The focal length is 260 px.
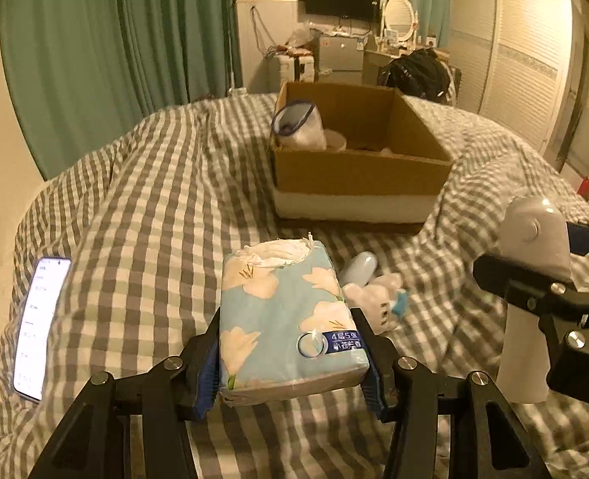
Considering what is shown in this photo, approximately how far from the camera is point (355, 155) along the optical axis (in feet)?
0.708

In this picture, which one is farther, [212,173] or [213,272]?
[212,173]

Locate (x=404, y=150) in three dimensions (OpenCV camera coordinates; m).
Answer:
(0.158, -0.128, 0.332)

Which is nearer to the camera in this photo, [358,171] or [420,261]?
[358,171]

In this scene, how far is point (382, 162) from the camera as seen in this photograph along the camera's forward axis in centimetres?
21.8

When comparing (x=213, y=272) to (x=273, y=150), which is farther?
(x=273, y=150)

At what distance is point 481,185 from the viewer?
28.7 centimetres

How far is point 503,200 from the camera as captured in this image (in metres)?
0.254

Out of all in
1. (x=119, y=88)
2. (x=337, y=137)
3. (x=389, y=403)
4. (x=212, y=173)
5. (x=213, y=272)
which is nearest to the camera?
(x=389, y=403)

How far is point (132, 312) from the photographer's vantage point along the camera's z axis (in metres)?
0.123

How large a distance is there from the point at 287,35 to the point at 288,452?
7.862ft

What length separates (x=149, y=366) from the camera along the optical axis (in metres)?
0.106

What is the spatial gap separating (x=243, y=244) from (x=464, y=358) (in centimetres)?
22.9

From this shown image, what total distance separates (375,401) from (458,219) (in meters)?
0.294

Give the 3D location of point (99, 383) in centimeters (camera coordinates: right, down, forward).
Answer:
(-6.3, 4.6, 5.6)

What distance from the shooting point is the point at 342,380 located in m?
0.080

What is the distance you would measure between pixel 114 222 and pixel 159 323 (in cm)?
9.6

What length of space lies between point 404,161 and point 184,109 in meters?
0.395

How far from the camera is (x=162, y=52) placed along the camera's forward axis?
4.887 ft

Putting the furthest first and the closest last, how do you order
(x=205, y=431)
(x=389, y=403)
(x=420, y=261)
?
(x=420, y=261), (x=205, y=431), (x=389, y=403)

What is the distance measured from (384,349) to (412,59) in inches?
64.94

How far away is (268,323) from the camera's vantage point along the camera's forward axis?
0.091m

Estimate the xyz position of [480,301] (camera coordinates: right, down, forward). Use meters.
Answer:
(0.185, 0.060, 0.204)
